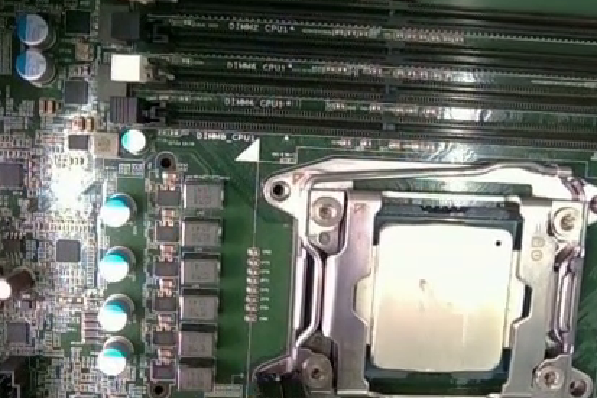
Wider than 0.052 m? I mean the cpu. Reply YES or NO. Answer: NO.
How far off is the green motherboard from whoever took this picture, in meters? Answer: Approx. 0.160 m.
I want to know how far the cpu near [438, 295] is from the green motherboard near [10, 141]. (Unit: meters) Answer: Approx. 0.128 m.
